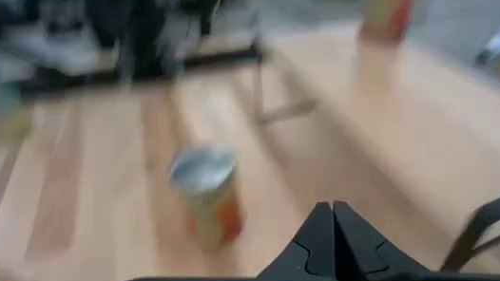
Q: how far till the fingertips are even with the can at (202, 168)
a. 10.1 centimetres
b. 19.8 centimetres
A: b
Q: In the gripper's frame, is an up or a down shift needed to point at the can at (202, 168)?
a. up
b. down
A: b
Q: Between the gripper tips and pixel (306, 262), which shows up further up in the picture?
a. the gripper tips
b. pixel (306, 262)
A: a
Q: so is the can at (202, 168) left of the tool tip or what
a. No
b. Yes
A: b
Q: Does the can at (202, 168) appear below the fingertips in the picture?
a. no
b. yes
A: a
